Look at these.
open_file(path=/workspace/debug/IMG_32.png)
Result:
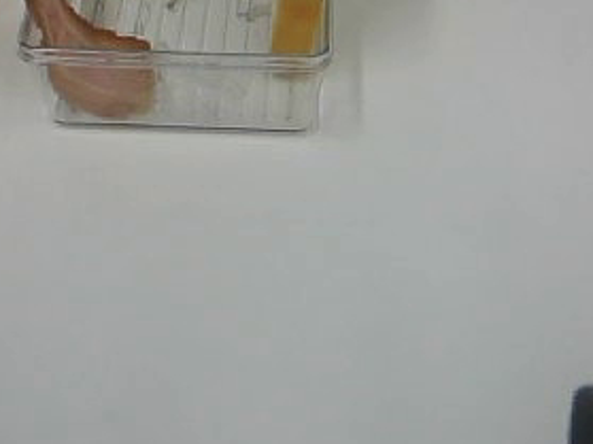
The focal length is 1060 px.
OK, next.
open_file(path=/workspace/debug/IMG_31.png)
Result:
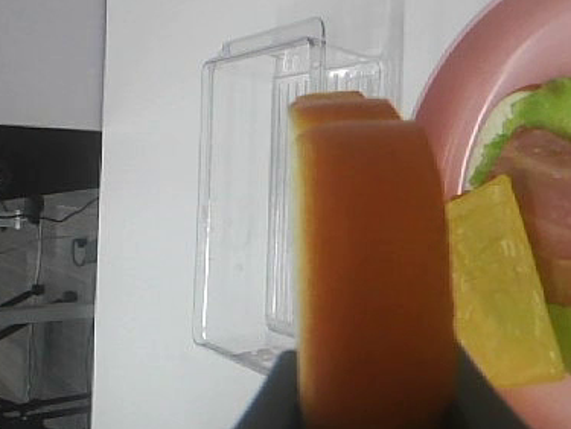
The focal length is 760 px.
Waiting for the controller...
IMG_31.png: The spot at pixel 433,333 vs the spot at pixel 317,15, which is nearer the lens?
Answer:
spot at pixel 433,333
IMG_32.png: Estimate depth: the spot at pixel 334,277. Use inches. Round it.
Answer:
17
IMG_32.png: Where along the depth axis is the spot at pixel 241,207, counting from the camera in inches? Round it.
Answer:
18
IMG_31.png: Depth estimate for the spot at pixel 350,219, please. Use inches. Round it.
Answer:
4
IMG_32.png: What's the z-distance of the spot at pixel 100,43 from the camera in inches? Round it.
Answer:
18
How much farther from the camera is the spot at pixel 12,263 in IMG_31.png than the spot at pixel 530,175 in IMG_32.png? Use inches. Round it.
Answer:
153
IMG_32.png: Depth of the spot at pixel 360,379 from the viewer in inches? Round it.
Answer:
16
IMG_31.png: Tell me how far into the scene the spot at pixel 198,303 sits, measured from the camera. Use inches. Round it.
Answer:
20
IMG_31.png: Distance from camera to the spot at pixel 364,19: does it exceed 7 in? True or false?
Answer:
True.
